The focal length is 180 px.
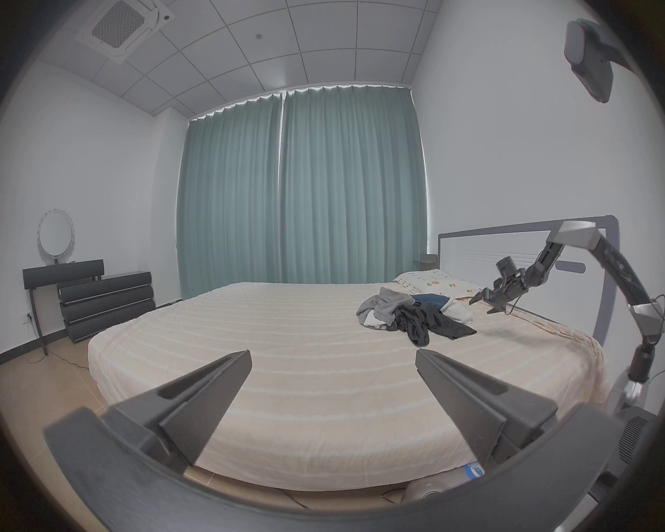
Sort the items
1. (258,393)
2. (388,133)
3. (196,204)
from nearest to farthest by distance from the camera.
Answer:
(258,393), (388,133), (196,204)

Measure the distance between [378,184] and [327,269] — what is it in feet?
3.633

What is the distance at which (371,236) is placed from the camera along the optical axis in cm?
192.3

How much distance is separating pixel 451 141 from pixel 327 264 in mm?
1721

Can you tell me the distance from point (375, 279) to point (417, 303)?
120.4 centimetres

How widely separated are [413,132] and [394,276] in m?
1.757

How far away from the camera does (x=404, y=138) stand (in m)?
1.770

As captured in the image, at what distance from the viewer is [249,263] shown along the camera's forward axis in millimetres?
2062

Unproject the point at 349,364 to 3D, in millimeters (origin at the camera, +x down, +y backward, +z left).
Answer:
(286, -475, -51)

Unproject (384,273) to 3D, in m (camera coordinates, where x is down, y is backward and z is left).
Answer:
(0.087, -1.957, -0.591)

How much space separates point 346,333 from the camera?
0.671 metres

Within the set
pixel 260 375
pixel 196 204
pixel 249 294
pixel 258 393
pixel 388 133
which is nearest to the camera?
pixel 258 393

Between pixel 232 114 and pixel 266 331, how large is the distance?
2931 mm

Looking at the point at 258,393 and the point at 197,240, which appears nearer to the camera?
the point at 258,393

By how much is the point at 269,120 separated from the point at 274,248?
5.518ft

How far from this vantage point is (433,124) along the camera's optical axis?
1.395 m

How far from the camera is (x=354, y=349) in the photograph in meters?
0.550

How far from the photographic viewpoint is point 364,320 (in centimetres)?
74.0

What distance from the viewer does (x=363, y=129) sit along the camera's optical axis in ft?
5.889

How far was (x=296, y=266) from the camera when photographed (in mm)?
2016

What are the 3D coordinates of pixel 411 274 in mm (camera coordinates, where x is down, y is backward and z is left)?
(80, -1436, -674)

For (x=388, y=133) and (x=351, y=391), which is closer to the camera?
(x=351, y=391)

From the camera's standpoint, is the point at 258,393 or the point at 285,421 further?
the point at 258,393
